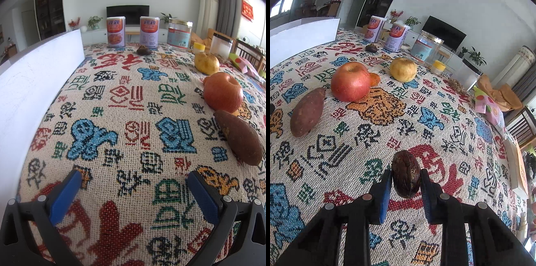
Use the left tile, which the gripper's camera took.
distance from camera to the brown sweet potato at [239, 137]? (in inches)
4.1
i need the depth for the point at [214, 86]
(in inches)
5.7
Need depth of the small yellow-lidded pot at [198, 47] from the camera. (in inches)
13.4
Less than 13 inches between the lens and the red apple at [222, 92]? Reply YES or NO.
YES.
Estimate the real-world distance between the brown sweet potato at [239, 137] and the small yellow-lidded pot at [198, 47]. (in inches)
16.5
